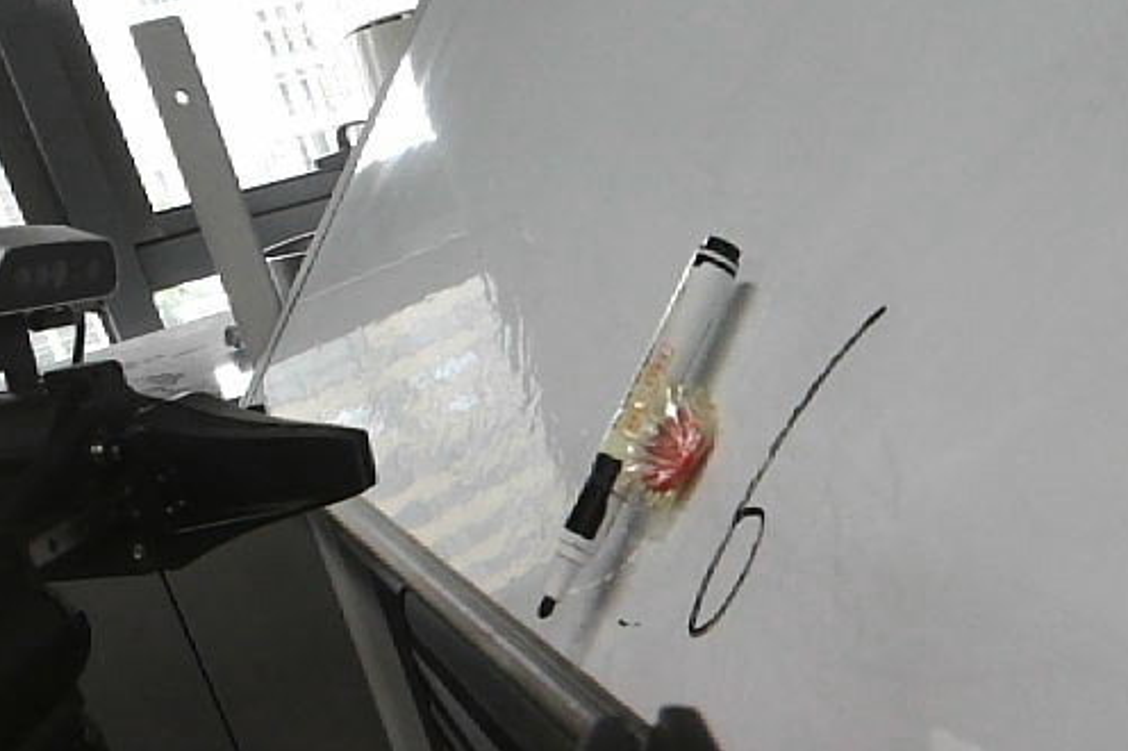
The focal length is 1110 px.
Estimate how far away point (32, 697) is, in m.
0.442
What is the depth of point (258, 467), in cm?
36.1
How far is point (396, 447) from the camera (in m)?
0.605
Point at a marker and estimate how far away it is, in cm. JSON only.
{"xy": [708, 285], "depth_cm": 36.8}
